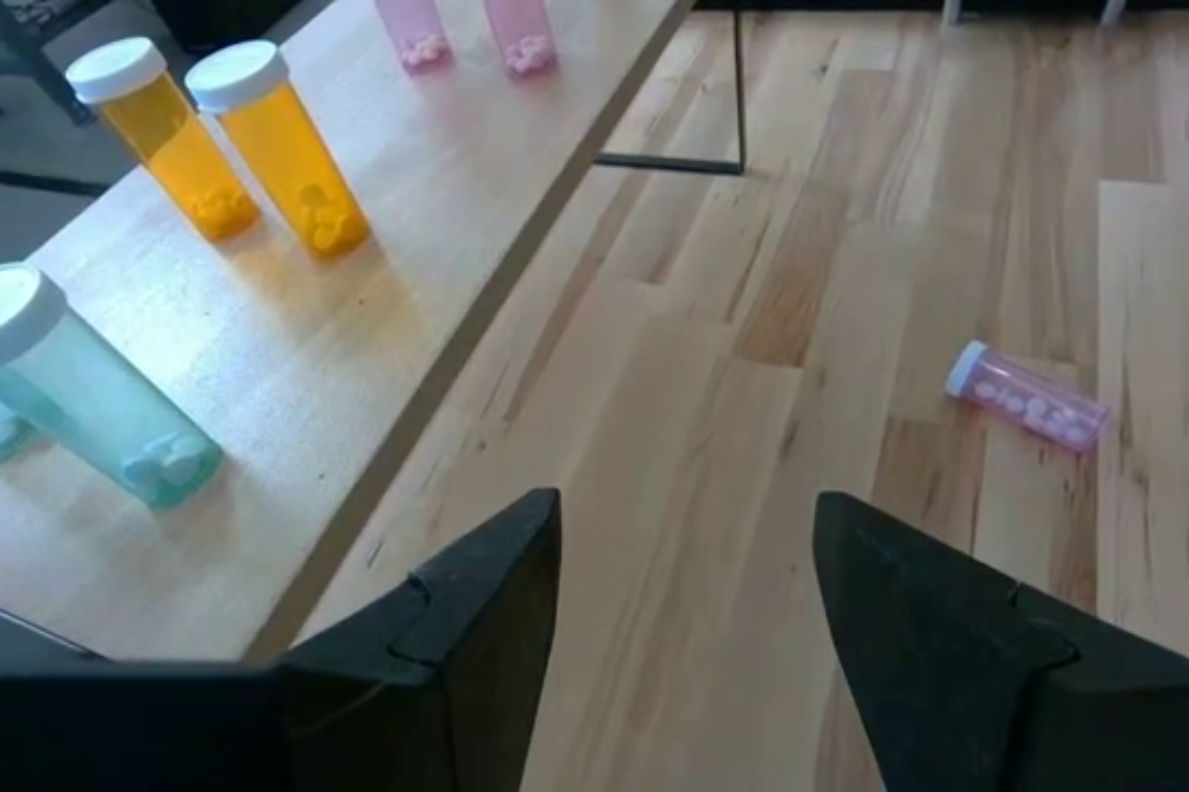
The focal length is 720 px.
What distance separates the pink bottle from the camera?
31.5 centimetres
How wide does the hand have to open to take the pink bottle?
2.3 centimetres
